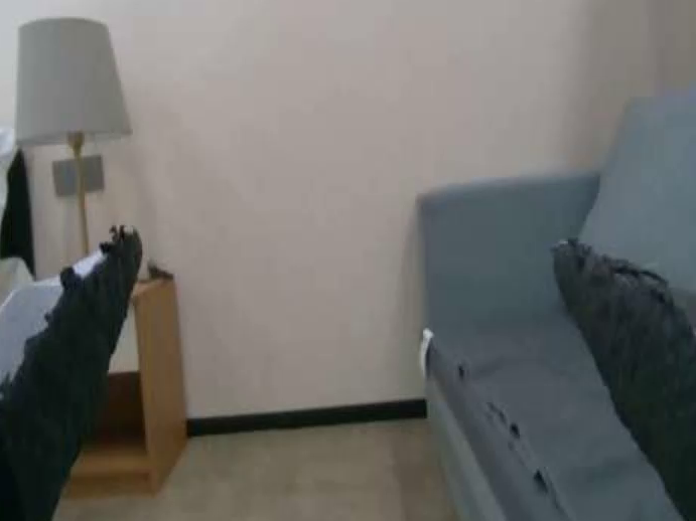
From the lens, the spot at pixel (452, 356) is about 1.10 metres away.
Measured from the camera, the spot at pixel (113, 38) is 1.56 metres away.
Of the spot at pixel (286, 474) and the spot at pixel (515, 370), the one with the larger depth is the spot at pixel (286, 474).
Relative to the camera, the spot at pixel (204, 130) sits at a depth of 1.60 metres.
The vector from the spot at pixel (452, 356) to the spot at pixel (113, 38) has a length of 1.31 metres.
The 3D distance between the spot at pixel (286, 474) and the spot at pixel (515, 370) comes to 0.73 metres.
The spot at pixel (374, 341) has a depth from the camera of 1.67 metres.
Relative to the camera, the spot at pixel (187, 458) sits at a depth of 1.55 metres.
